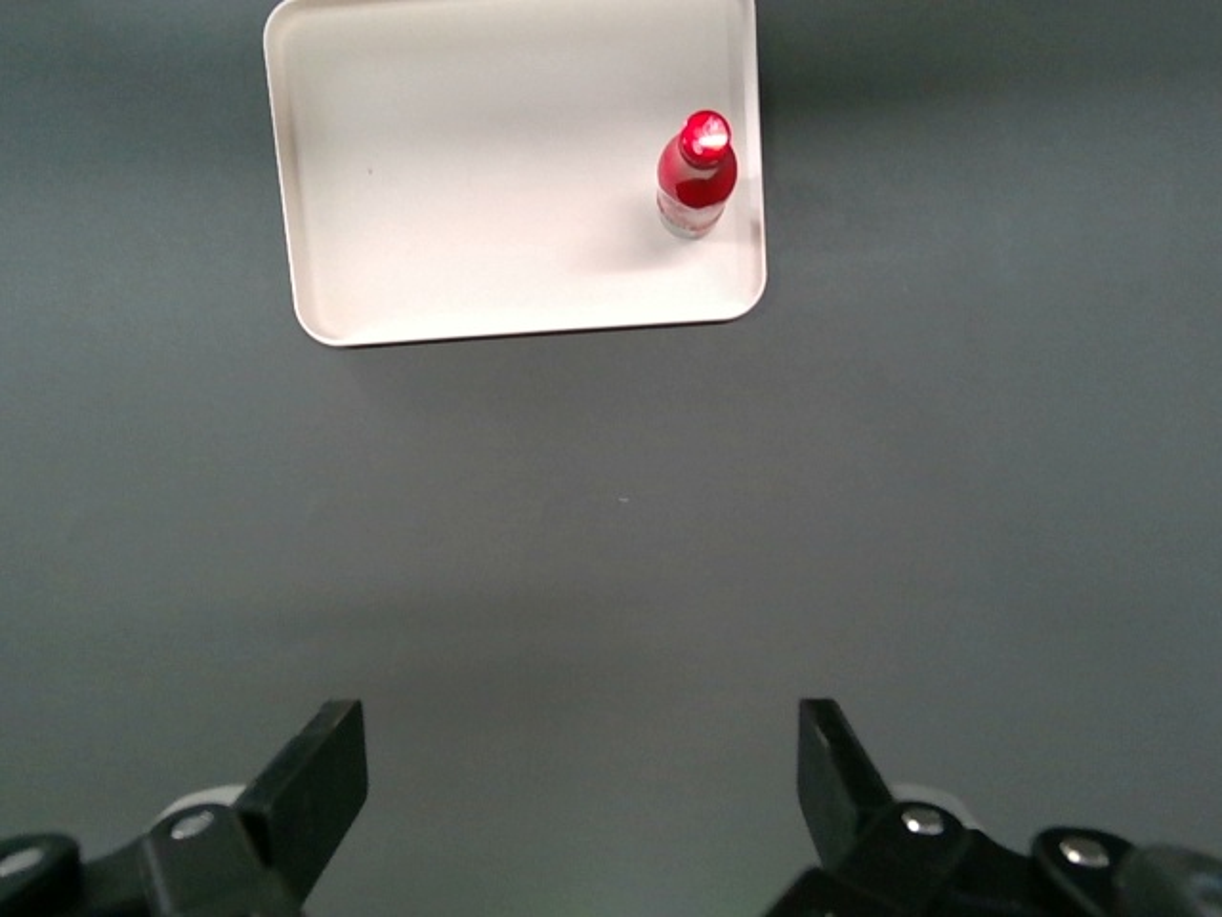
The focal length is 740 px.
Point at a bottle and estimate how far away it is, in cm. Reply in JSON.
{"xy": [697, 167], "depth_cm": 41.8}
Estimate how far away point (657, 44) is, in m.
0.57
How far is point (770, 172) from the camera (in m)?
0.58
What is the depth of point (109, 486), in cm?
62.5
